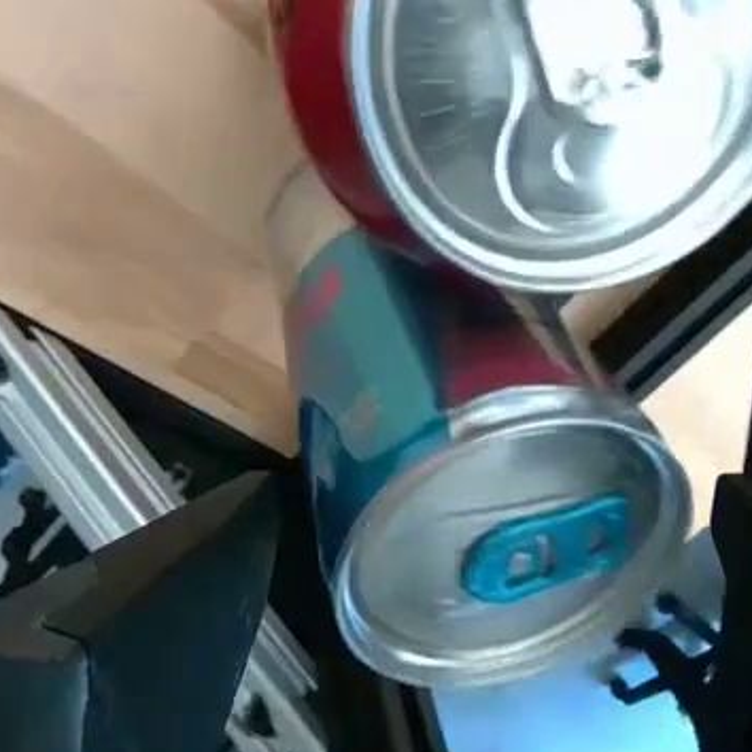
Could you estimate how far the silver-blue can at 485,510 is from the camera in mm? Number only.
96
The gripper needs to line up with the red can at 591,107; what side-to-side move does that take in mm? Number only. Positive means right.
+6
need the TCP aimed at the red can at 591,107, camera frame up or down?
up
